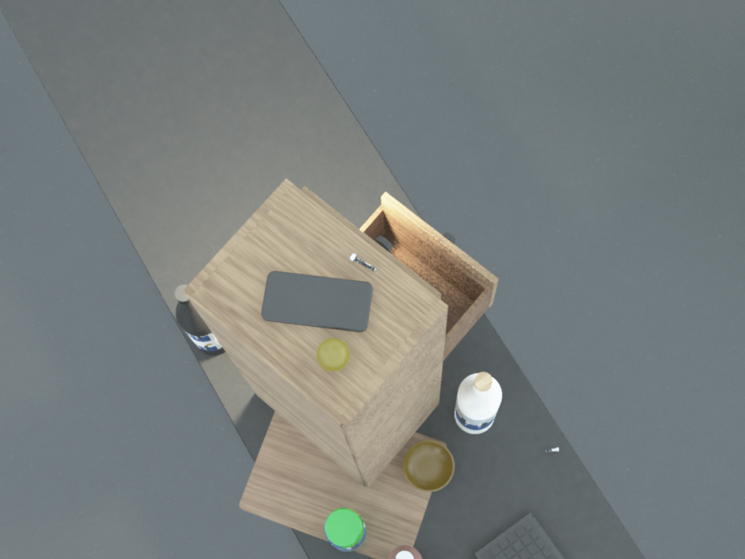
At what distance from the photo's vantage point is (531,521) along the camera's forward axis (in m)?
2.012

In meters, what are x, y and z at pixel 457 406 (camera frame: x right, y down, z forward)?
(0.152, 0.225, 1.956)

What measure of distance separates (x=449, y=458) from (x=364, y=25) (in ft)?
5.679

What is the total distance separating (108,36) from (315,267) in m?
1.134

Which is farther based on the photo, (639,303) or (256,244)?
(639,303)

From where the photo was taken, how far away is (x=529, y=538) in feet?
6.562

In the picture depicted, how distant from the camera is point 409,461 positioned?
6.744ft

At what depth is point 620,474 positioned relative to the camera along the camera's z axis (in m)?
2.939

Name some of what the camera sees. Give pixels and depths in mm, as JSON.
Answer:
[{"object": "jar", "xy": [345, 529], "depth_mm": 1912}, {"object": "phone", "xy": [317, 301], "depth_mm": 1447}]

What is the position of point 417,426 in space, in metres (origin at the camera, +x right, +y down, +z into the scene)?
(0.083, 0.275, 2.054)

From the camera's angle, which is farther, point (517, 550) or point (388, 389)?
point (517, 550)

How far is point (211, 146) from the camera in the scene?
2.275 metres

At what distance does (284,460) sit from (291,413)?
0.853ft

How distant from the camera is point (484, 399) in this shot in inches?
73.35

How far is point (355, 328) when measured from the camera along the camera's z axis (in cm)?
143.5

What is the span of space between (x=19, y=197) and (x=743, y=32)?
2.215 metres

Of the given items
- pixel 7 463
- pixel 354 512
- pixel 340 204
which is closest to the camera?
pixel 354 512

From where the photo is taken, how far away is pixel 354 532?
1910 millimetres
